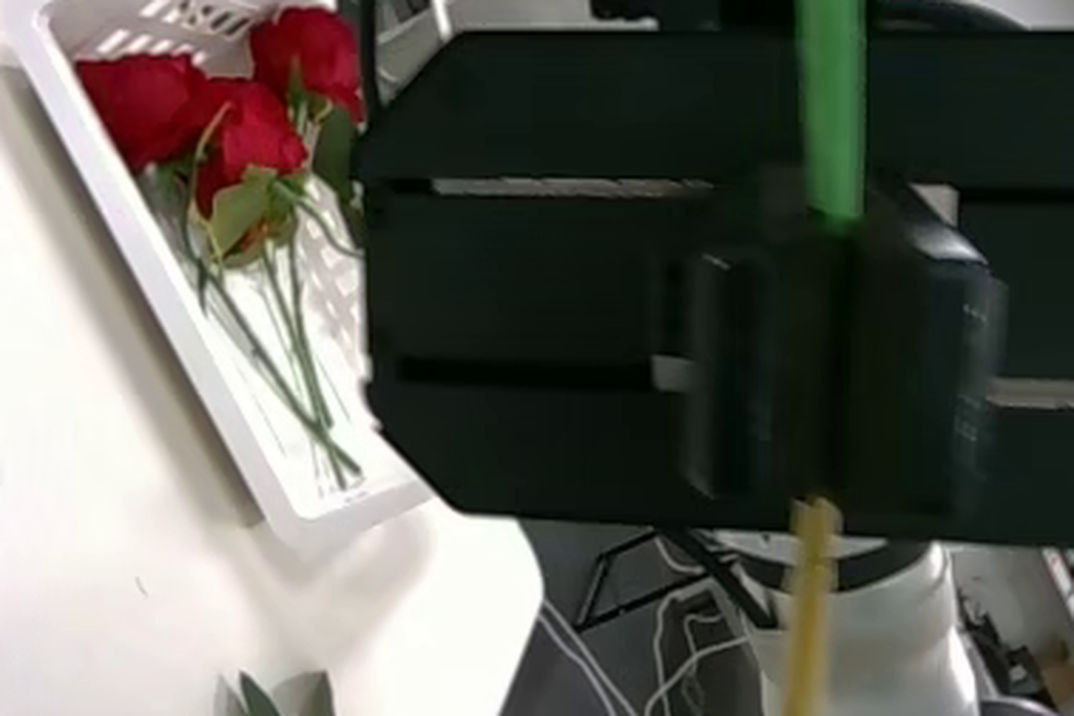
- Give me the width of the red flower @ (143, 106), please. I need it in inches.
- 2.7in
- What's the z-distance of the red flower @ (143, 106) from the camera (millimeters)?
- 639mm
